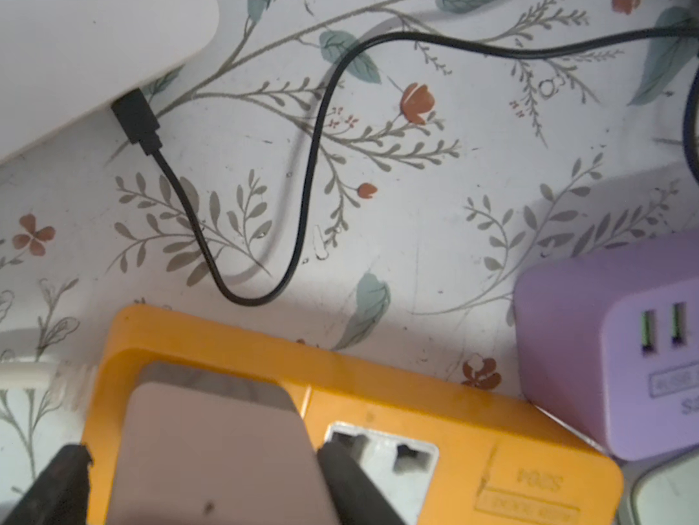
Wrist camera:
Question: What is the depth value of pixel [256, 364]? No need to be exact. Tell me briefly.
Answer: Pixel [256, 364] sits about 11 centimeters away.

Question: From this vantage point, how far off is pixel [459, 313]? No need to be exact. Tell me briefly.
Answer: Depth: 16 centimeters.

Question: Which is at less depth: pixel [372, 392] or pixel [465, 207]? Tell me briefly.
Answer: Pixel [372, 392] is the nearer one.

